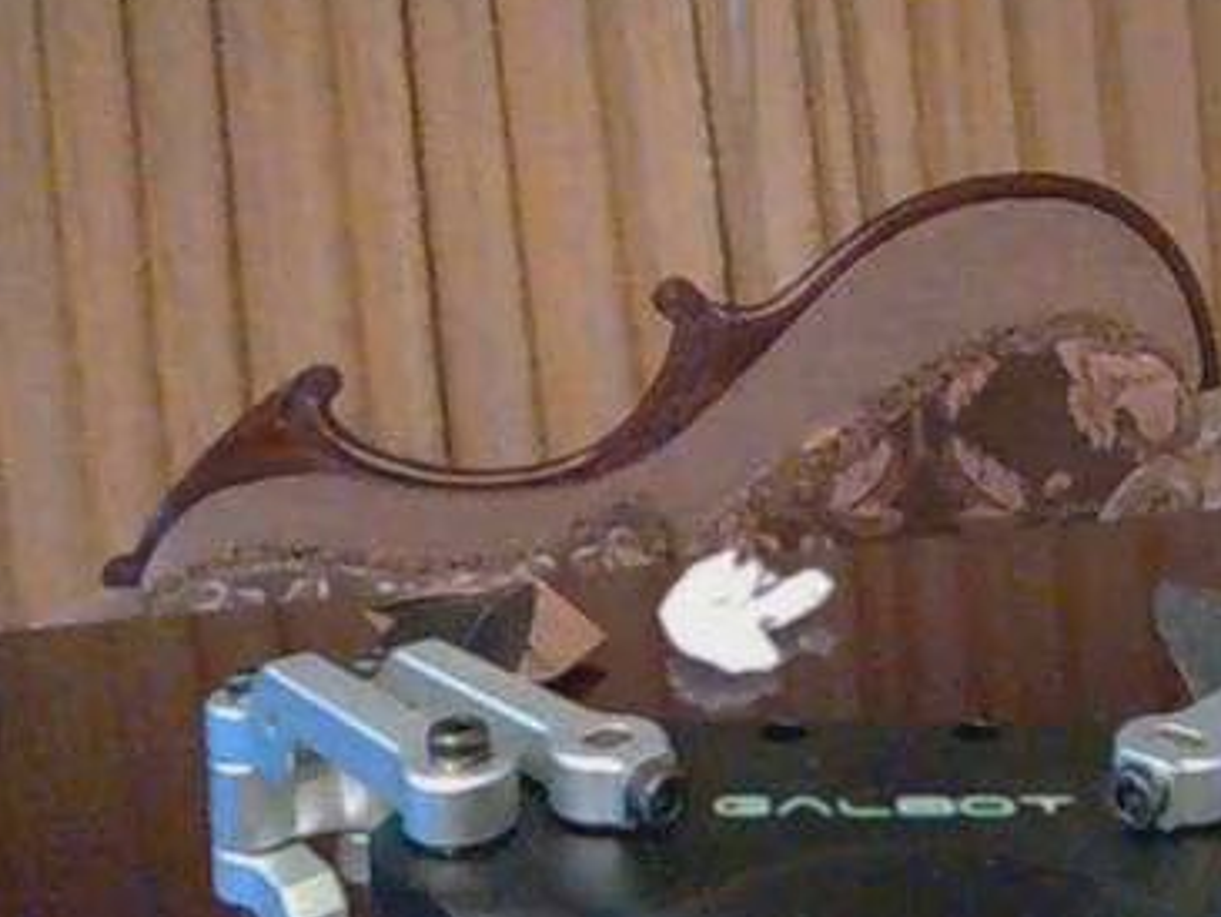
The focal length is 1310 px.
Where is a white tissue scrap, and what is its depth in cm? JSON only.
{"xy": [727, 600], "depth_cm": 63.9}
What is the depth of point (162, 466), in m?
2.481
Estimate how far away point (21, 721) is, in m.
0.613
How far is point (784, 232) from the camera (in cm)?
248.5
